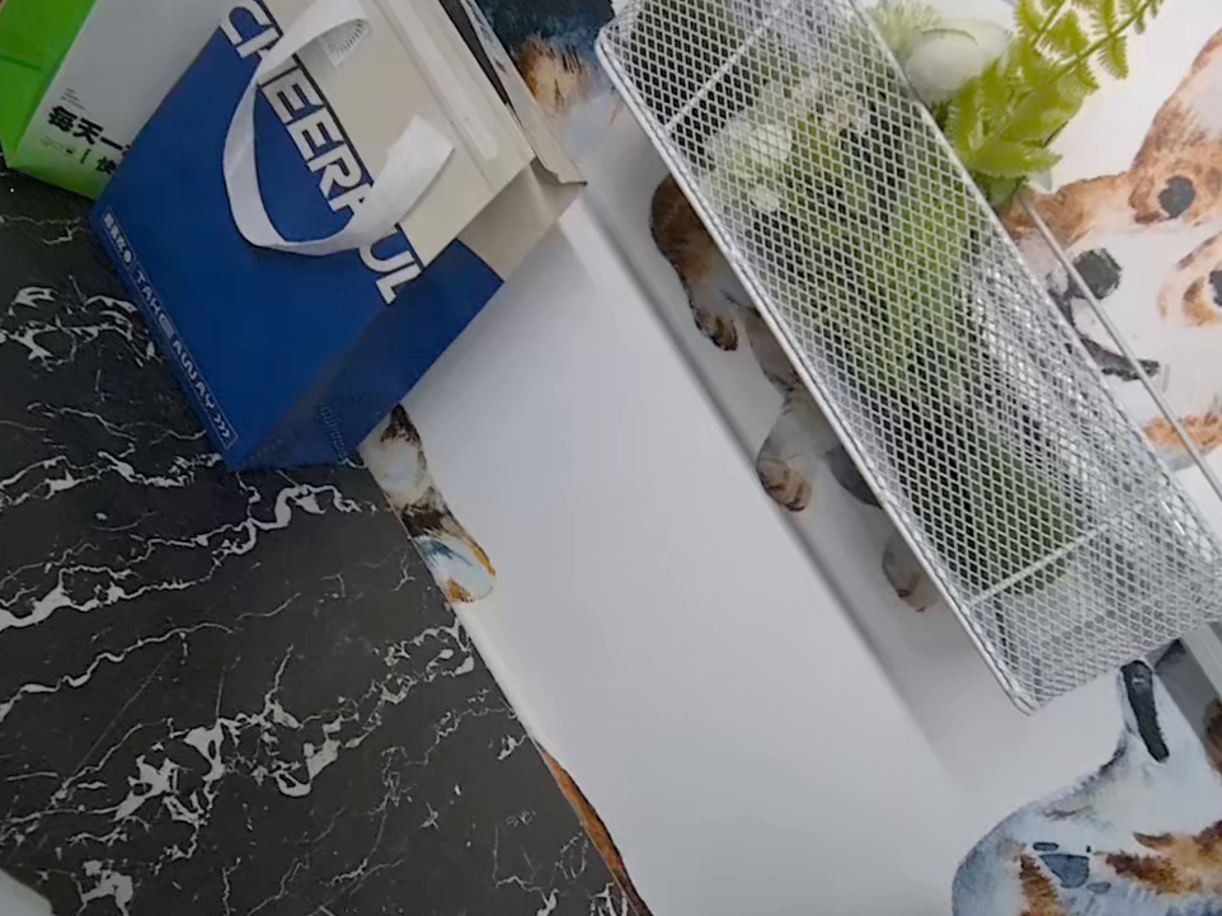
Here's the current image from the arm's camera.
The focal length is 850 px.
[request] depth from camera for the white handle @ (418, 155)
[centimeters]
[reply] The range from the camera to the white handle @ (418, 155) is 46.0 cm.
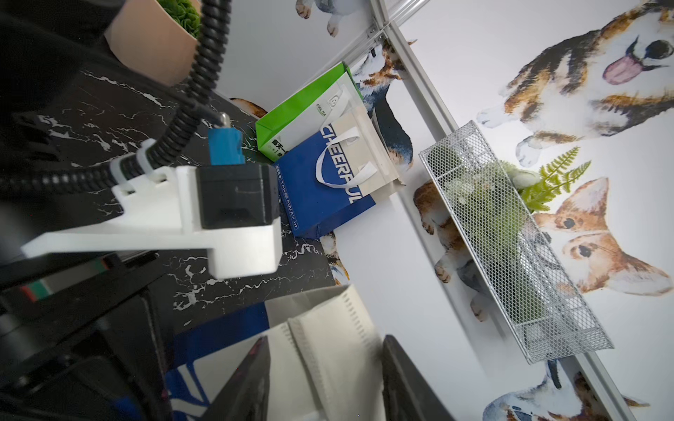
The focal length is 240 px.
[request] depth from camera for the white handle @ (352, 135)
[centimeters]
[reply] The range from the camera to the white handle @ (352, 135) is 52.5 cm.
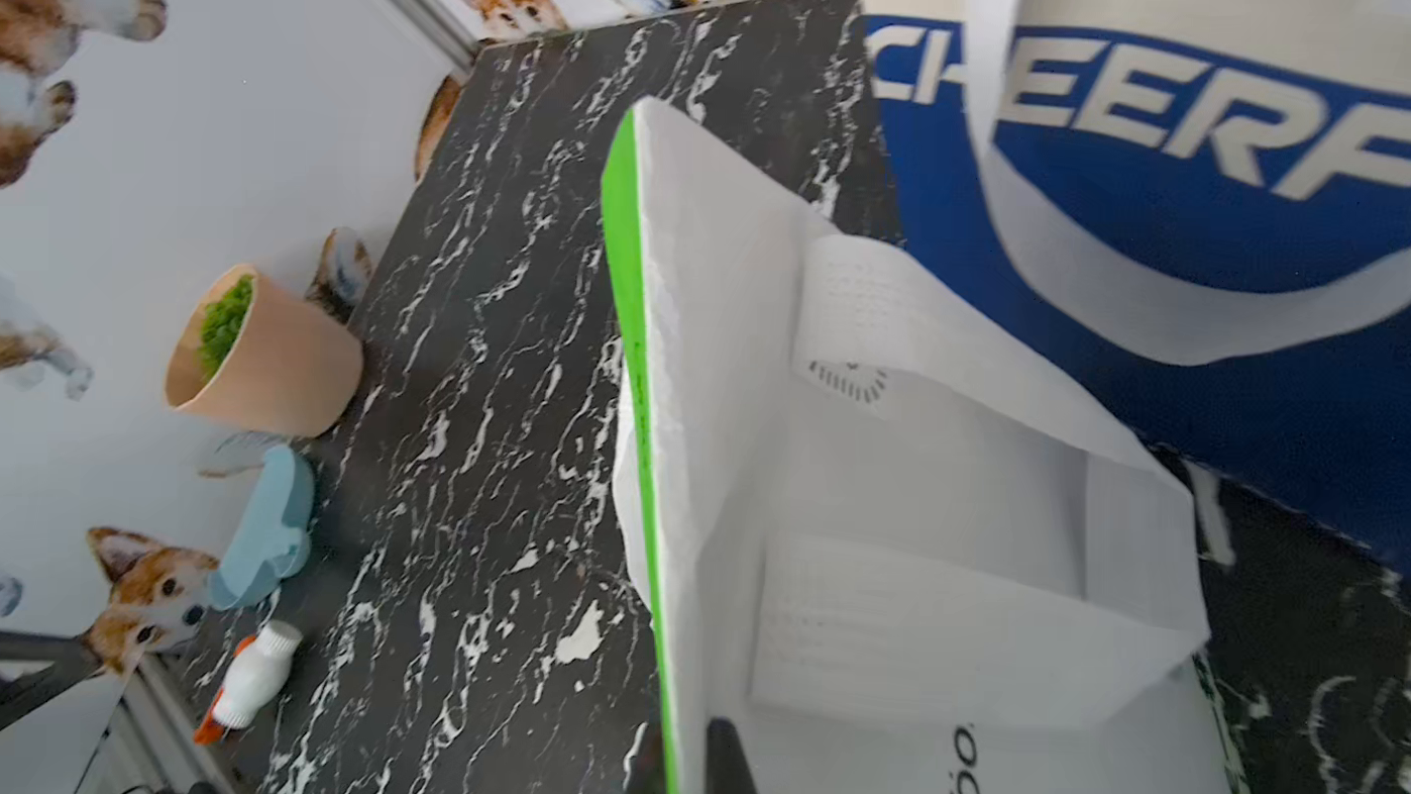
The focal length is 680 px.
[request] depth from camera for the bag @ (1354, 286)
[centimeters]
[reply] The range from the camera to the bag @ (1354, 286) is 16.3 cm.
